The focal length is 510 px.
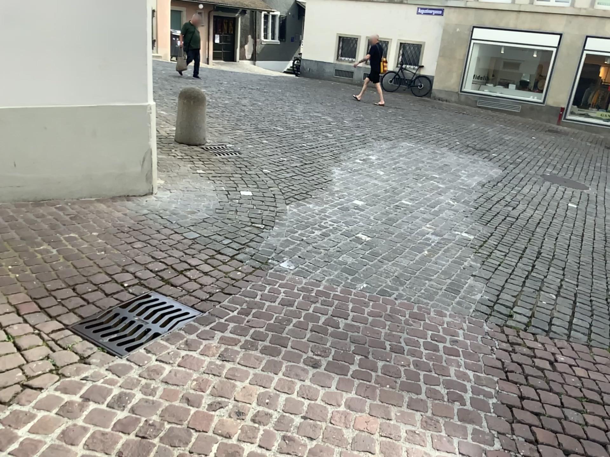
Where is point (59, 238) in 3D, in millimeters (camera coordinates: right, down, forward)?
(-1554, 60, 3264)

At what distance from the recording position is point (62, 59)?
11.7 ft

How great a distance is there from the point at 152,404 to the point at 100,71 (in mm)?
2727

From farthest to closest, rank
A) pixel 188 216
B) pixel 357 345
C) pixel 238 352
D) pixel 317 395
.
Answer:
1. pixel 188 216
2. pixel 357 345
3. pixel 238 352
4. pixel 317 395

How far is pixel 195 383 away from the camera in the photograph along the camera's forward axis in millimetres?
2139

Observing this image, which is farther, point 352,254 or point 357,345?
point 352,254

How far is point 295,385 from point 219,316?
2.17 ft

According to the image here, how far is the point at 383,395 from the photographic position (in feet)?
7.35

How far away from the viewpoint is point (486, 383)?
2.45 meters

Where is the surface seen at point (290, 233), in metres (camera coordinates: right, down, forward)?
(-0.07, 0.04, 4.04)

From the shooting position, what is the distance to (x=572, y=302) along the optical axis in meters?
3.66

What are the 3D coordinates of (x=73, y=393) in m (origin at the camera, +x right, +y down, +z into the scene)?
(-0.89, 0.64, 1.98)

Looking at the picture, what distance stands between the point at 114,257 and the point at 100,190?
1093 millimetres

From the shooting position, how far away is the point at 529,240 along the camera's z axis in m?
4.93

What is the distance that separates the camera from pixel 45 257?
118 inches

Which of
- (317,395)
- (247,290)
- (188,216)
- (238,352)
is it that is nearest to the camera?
(317,395)

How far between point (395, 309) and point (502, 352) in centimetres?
64

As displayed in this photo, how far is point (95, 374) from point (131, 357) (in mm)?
177

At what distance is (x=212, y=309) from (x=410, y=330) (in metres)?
1.11

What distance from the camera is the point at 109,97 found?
3854mm

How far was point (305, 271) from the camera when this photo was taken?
11.2 ft

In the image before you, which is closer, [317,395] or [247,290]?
[317,395]
